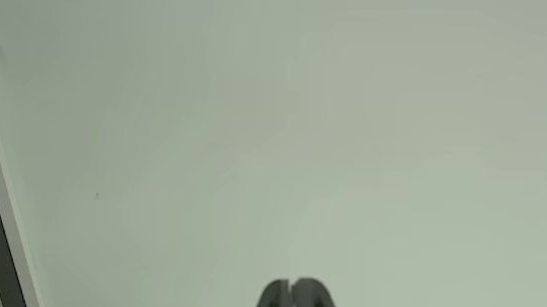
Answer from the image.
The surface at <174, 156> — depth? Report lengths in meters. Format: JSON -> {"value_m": 0.719}
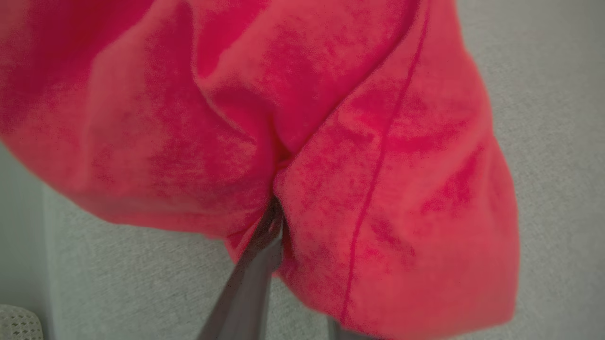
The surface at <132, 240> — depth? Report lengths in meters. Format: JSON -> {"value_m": 0.131}
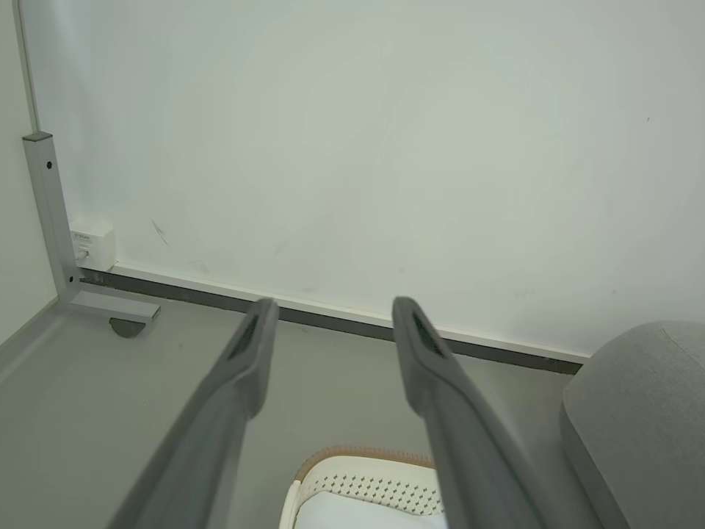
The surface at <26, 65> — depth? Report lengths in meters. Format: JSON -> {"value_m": 0.481}
